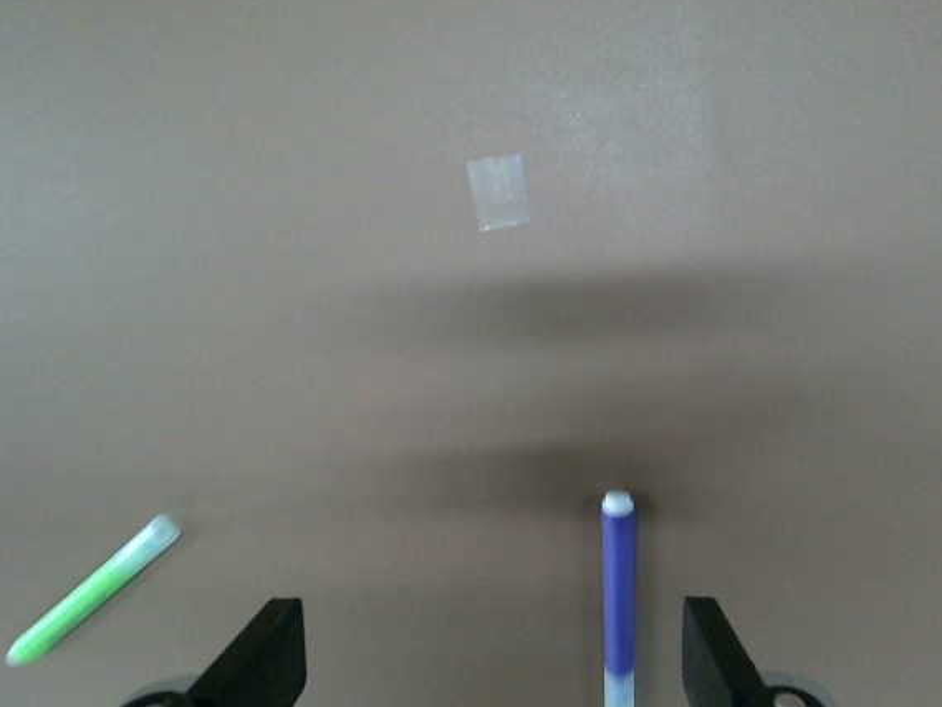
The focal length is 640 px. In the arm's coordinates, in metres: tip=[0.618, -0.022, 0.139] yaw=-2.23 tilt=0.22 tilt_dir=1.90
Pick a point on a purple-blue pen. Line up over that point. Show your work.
Purple-blue pen: pixel (616, 512)
Where the gripper would land: (550, 417)
Error right in the picture ≈ 0.033 m
Error up in the picture ≈ -0.045 m
Picture right, in the arm's axes = (cos(yaw), sin(yaw)) = (cos(-2.23), sin(-2.23)) = (-0.612, -0.790)
Picture up, in the arm's axes = (-sin(yaw), cos(yaw)) = (0.790, -0.612)
Move = error right * picture right + error up * picture up = 0.033 * (-0.612, -0.790) + (-0.045) * (0.790, -0.612) = (-0.056, 0.001) m
Target = tip + move = (0.618, -0.022) + (-0.056, 0.001) = (0.562, -0.021) m
Distance to move = sqrt((-0.056)^2 + 0.001^2) = 0.056 m
Lined up already (within 0.02 m)? 0.056 >= 0.02, so no
